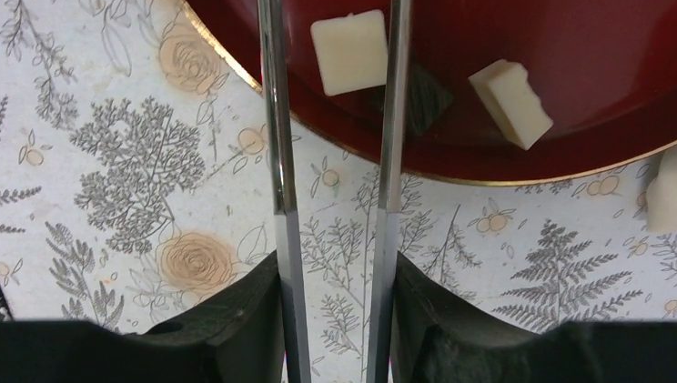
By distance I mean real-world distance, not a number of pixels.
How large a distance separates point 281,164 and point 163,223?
0.123 m

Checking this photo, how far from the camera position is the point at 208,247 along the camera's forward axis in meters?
0.209

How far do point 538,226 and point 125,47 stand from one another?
21.9 cm

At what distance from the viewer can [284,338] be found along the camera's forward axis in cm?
11.4

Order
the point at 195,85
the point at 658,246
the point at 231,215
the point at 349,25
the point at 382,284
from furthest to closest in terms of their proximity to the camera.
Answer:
the point at 658,246
the point at 231,215
the point at 195,85
the point at 349,25
the point at 382,284

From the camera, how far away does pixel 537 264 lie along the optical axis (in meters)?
0.223

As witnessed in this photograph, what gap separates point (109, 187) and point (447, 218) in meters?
0.171

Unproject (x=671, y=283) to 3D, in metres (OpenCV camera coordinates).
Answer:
(0.203, 0.056, 0.234)

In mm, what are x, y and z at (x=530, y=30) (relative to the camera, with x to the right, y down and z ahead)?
(81, -68, 167)

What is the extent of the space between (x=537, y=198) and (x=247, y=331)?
0.181m

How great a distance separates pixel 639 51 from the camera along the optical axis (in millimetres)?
171

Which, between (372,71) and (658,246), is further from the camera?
(658,246)

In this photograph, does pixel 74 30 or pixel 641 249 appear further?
pixel 641 249

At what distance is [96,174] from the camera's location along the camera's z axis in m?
0.188

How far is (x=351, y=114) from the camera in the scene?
6.89 inches

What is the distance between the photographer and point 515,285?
0.752 feet

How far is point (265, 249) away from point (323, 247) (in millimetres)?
31

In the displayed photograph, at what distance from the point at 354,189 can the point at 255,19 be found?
0.089m

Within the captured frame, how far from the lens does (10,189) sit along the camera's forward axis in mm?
189

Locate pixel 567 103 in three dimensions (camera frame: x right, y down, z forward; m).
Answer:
(0.104, -0.040, 0.179)

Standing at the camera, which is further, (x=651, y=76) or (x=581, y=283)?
(x=581, y=283)

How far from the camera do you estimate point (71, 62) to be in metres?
0.167

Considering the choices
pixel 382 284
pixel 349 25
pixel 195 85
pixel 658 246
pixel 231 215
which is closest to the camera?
pixel 382 284
